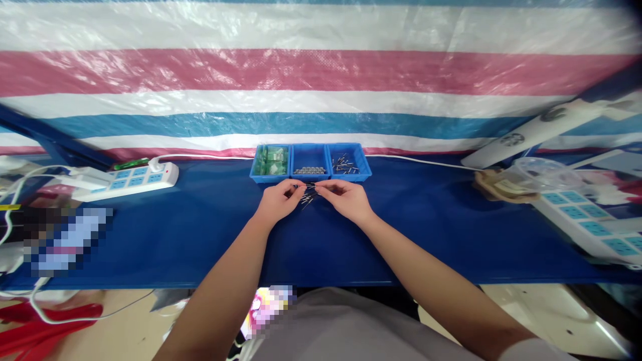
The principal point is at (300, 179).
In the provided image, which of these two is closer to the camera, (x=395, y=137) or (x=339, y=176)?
(x=339, y=176)

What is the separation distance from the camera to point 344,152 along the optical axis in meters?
0.474

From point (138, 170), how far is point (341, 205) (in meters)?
0.540

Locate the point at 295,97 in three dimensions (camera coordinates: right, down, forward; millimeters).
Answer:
(-10, -226, 329)

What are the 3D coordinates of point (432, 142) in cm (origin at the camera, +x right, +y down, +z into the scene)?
(36.2, -13.0, 43.2)

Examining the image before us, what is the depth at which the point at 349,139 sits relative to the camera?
444mm

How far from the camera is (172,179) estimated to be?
1.385 ft

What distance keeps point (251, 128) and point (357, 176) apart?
0.311 metres

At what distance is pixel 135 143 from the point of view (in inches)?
17.46

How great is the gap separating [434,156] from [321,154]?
0.352 m

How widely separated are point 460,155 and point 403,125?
249 millimetres

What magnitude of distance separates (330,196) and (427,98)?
0.331 metres

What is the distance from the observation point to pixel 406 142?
440 mm

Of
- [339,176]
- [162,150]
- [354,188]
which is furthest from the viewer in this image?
[162,150]

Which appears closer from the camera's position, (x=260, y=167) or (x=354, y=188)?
(x=354, y=188)

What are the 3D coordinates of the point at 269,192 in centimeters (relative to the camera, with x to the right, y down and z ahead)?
(-6.1, 3.5, 31.7)

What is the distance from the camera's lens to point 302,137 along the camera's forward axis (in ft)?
1.418

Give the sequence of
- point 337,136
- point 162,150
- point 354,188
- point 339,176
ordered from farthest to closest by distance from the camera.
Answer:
point 162,150
point 337,136
point 339,176
point 354,188

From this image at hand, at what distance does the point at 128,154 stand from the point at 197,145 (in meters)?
0.247

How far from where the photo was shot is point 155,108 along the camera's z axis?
12.94 inches

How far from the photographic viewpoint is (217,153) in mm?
467

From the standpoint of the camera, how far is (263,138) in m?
0.435

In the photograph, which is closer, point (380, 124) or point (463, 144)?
point (380, 124)
